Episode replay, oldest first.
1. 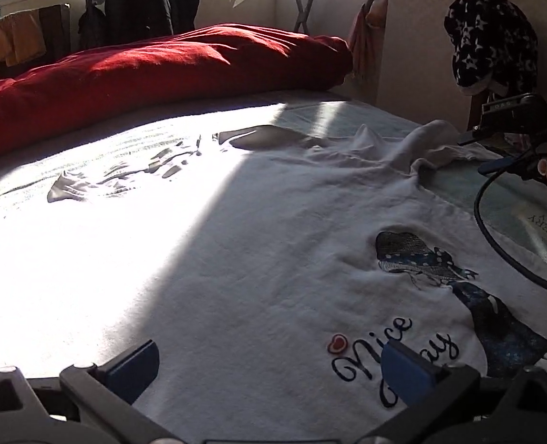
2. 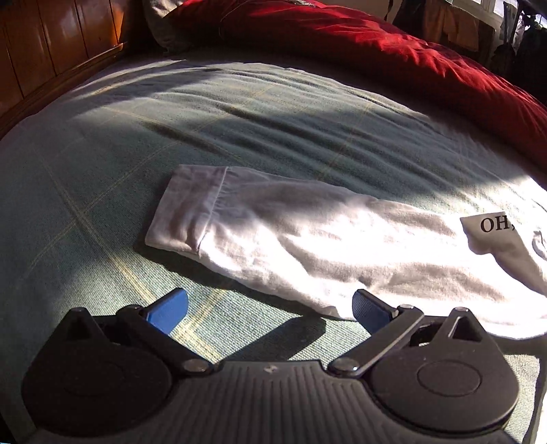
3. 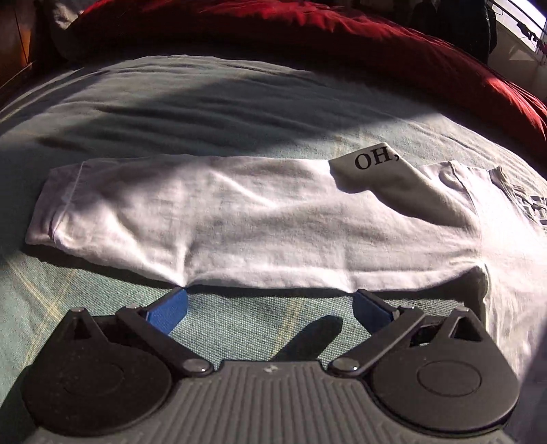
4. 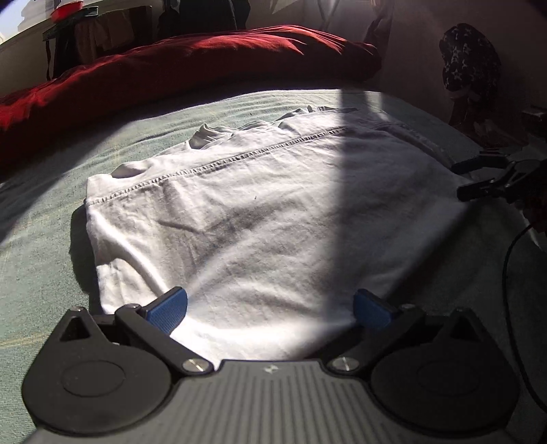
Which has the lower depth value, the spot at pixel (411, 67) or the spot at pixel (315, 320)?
the spot at pixel (315, 320)
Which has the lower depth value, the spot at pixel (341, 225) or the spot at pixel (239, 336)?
the spot at pixel (239, 336)
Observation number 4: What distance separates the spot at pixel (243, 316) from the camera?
approximately 13.9 cm
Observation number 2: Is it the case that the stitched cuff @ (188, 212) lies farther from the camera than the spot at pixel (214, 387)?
yes
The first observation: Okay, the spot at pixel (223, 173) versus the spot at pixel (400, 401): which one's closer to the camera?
the spot at pixel (400, 401)
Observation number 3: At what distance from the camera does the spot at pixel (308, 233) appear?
approximately 18.2 cm
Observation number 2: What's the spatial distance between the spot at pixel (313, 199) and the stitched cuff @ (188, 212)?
approximately 10.4 cm
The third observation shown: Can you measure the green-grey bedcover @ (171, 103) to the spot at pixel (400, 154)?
approximately 29.6 cm
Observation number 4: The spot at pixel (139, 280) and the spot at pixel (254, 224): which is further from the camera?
the spot at pixel (254, 224)
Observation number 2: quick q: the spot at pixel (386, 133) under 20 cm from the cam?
no
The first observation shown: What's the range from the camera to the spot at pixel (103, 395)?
approximately 7.2 cm
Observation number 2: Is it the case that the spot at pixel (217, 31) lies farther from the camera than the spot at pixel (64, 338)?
yes
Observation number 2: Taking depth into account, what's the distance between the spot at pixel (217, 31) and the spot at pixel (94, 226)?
approximately 66.7 cm
